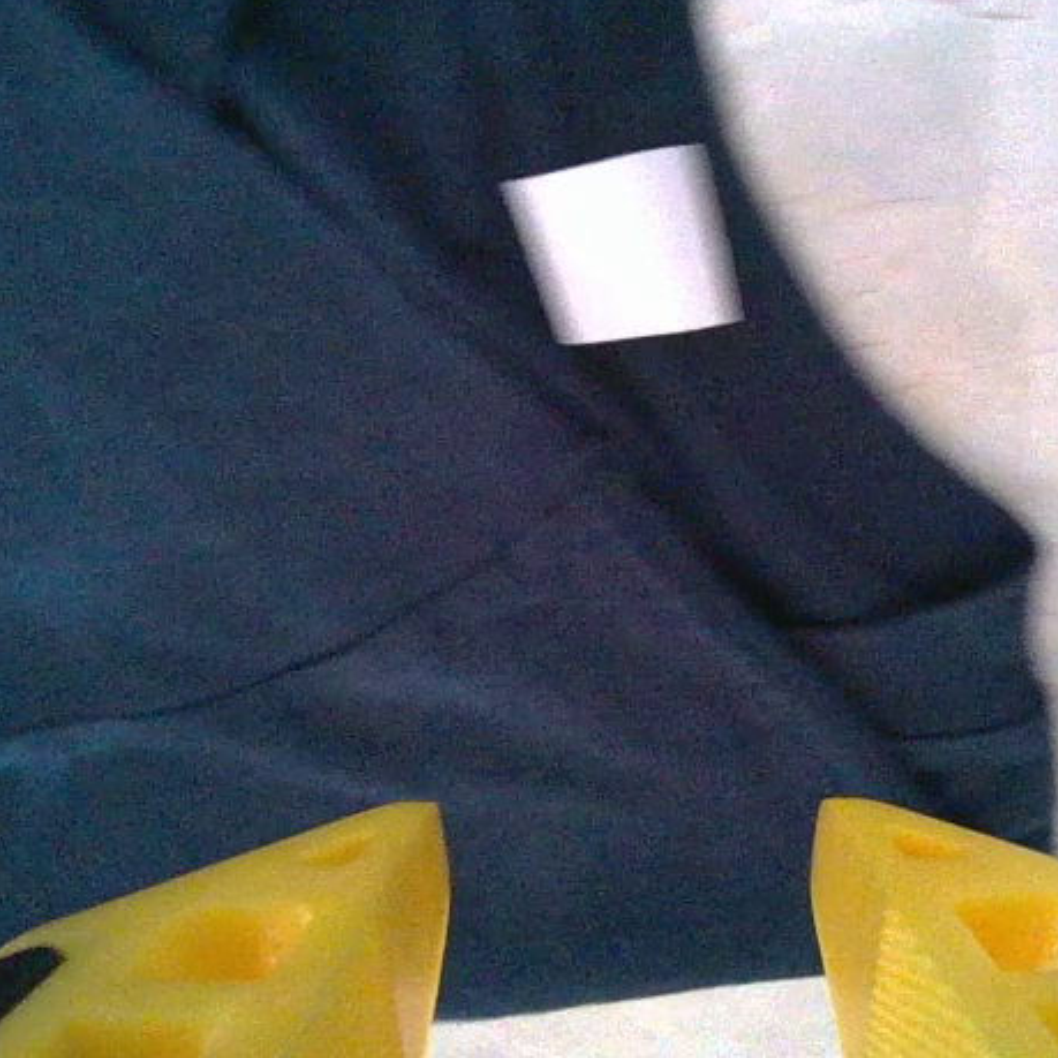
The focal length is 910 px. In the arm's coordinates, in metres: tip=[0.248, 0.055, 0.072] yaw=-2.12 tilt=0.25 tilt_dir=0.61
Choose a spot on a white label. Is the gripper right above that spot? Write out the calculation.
White label: at (625, 240)
Spot straight below the gripper: (708, 597)
Error right in the picture ≈ -0.013 m
Error up in the picture ≈ 0.055 m
Picture right, in the arm's axes = (cos(yaw), sin(yaw)) = (cos(-2.12), sin(-2.12)) = (-0.522, -0.853)
Picture up, in the arm's axes = (-sin(yaw), cos(yaw)) = (0.853, -0.522)
Move = error right * picture right + error up * picture up = -0.013 * (-0.522, -0.853) + 0.055 * (0.853, -0.522) = (0.054, -0.018) m
Target = tip + move = (0.248, 0.055) + (0.054, -0.018) = (0.302, 0.037) m
Distance to move = sqrt(0.054^2 + (-0.018)^2) = 0.057 m
Lined up (within 0.02 m)? 0.057 >= 0.02, so no
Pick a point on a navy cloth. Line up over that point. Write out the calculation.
Navy cloth: at (277, 540)
Spot straight below the gripper: (708, 597)
Error right in the picture ≈ -0.080 m
Error up in the picture ≈ 0.003 m
Picture right, in the arm's axes = (cos(yaw), sin(yaw)) = (cos(-2.12), sin(-2.12)) = (-0.522, -0.853)
Picture up, in the arm's axes = (-sin(yaw), cos(yaw)) = (0.853, -0.522)
Move = error right * picture right + error up * picture up = -0.080 * (-0.522, -0.853) + 0.003 * (0.853, -0.522) = (0.044, 0.067) m
Target = tip + move = (0.248, 0.055) + (0.044, 0.067) = (0.292, 0.122) m
Distance to move = sqrt(0.044^2 + 0.067^2) = 0.080 m
Lined up already (within 0.02 m)? 0.080 >= 0.02, so no
